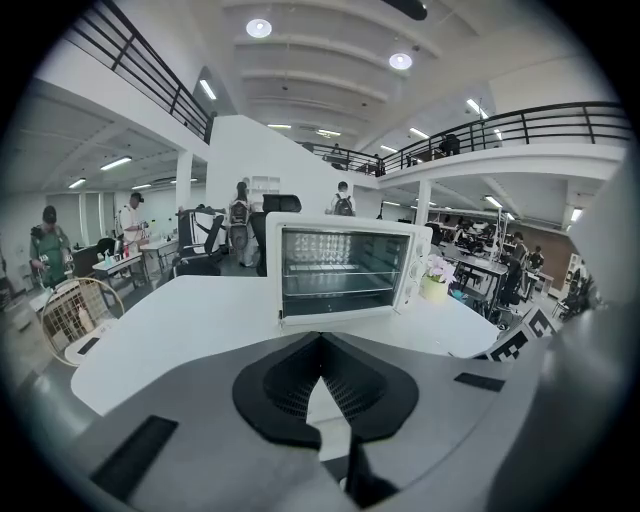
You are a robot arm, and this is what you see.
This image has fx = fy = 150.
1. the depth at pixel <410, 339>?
32 centimetres.
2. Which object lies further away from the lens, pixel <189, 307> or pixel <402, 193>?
Pixel <402, 193>.
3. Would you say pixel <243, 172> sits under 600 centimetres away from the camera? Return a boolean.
True
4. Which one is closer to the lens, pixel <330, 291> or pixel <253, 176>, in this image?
Pixel <330, 291>.
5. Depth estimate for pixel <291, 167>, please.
356 centimetres.
